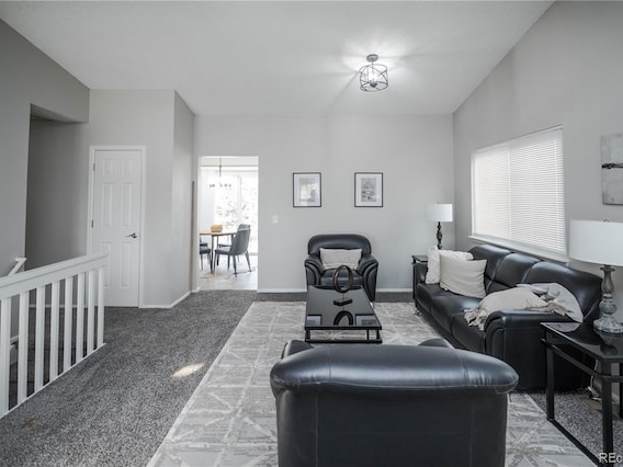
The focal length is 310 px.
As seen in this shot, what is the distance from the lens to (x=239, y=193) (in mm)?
8930

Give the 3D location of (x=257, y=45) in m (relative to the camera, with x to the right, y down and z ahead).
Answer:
(-0.57, -1.98, 3.26)

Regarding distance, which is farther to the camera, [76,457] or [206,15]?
[206,15]

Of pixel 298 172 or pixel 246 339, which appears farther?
pixel 298 172

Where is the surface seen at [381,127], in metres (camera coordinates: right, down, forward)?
(1.14, -1.72, 4.98)

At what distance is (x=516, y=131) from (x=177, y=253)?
14.9 ft

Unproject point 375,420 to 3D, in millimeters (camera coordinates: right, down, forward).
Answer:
(188, 547, 896)

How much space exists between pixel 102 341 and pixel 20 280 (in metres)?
1.17

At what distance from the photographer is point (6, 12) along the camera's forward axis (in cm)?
280

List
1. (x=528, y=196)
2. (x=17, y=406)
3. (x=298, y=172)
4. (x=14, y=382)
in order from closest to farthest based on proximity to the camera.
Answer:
(x=17, y=406), (x=14, y=382), (x=528, y=196), (x=298, y=172)

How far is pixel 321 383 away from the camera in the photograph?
0.84 metres

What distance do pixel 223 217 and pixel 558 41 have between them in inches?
315

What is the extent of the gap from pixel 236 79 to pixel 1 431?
386 centimetres

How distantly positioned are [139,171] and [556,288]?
4.76 m

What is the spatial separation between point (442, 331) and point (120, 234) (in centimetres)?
421

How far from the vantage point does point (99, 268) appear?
2.91 meters

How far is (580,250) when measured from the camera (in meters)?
1.80

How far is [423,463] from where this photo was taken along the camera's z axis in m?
0.90

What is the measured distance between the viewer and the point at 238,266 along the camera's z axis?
7359 mm

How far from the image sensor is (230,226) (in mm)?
8960

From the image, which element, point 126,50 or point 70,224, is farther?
point 70,224

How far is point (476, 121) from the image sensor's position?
414 cm

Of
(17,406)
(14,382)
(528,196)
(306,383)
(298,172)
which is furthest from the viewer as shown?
(298,172)
